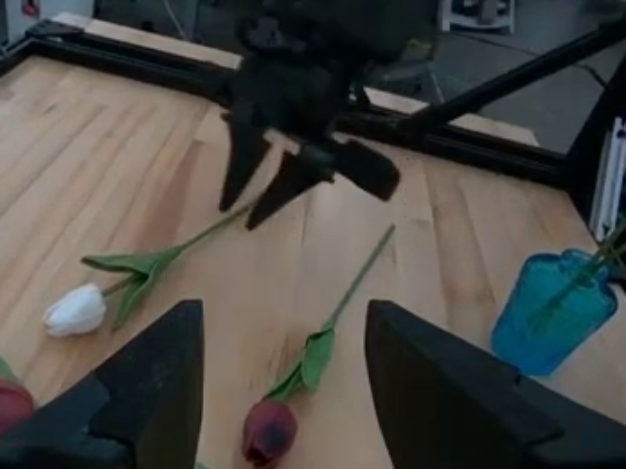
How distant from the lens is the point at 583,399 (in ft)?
1.616

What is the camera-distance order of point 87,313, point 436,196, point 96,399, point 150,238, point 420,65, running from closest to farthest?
point 96,399 < point 87,313 < point 150,238 < point 436,196 < point 420,65

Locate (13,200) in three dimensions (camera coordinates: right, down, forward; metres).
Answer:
(-0.269, -0.031, 0.493)

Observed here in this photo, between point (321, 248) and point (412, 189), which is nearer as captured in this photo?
point (321, 248)

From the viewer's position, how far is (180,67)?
78.1 centimetres

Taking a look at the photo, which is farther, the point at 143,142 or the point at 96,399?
the point at 143,142

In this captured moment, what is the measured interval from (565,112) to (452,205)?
2.922m

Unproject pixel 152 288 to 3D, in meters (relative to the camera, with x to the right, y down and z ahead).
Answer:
(-0.130, 0.043, 0.456)

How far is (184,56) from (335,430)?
0.644m

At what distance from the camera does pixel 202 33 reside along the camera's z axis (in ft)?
10.754

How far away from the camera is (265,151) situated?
0.475 metres

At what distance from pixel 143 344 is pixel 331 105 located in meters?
0.343

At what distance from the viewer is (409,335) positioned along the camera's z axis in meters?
0.092

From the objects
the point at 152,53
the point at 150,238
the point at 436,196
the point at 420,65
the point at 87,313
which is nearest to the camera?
the point at 87,313

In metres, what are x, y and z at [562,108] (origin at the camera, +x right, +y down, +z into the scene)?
(1.334, -0.684, 3.336)

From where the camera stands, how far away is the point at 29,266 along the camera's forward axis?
0.436m

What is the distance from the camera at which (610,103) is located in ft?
2.473

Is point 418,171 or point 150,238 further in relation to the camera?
point 418,171

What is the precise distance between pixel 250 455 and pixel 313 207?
308 mm

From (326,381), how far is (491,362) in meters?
0.359

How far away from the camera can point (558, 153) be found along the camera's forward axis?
84.8 centimetres

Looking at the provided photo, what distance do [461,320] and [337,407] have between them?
0.167 meters

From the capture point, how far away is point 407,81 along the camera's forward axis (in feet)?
11.027
